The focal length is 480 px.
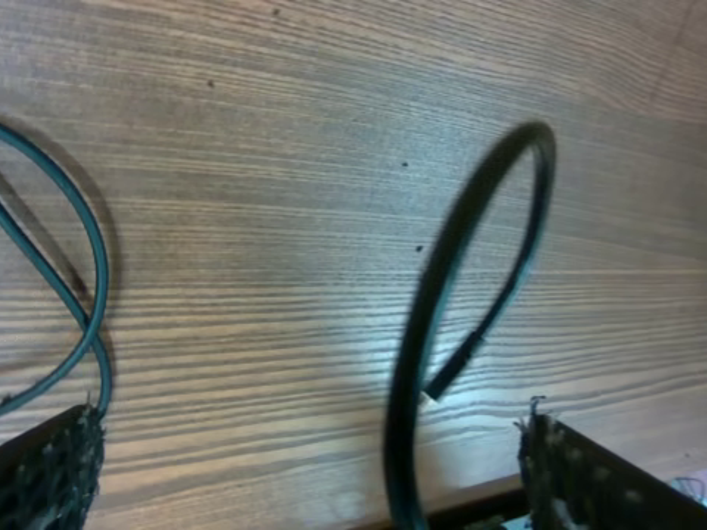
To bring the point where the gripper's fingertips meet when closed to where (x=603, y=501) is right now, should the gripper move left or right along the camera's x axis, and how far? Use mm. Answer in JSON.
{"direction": "right", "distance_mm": 45}

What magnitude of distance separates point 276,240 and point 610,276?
292 mm

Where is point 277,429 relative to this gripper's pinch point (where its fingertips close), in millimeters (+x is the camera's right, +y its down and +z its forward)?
(-42, 73, 213)

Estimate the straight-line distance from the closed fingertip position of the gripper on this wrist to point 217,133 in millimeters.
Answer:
173

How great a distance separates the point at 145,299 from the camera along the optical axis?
0.238m

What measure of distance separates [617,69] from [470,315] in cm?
19.0

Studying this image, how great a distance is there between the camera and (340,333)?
30.2cm

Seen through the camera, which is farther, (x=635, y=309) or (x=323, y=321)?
(x=635, y=309)

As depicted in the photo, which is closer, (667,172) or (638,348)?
(667,172)

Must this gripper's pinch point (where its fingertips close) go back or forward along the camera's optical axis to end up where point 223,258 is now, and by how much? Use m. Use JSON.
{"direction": "forward", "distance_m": 0.154}

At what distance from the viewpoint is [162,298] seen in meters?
0.242

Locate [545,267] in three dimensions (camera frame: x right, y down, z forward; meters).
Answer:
(0.142, 0.002, 0.365)

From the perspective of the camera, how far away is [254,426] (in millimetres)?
298

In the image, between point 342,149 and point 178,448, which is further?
point 178,448

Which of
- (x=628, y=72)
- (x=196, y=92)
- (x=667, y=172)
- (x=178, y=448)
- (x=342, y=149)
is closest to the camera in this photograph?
(x=196, y=92)

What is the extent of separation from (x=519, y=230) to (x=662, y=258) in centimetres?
17.6

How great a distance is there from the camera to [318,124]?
246 millimetres

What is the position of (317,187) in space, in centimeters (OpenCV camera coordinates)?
(-2.0, -4.2, 25.9)

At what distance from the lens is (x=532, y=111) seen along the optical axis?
306 millimetres

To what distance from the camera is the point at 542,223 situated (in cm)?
34.7

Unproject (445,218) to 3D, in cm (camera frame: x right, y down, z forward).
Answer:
(5.7, -2.9, 30.6)

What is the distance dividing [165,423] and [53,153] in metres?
0.159

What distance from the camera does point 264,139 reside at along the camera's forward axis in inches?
9.31

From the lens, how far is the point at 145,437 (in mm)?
267

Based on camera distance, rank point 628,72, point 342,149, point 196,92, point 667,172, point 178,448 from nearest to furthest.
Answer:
1. point 196,92
2. point 342,149
3. point 178,448
4. point 628,72
5. point 667,172

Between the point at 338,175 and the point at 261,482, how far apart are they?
0.691ft

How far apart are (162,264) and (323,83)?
0.122 m
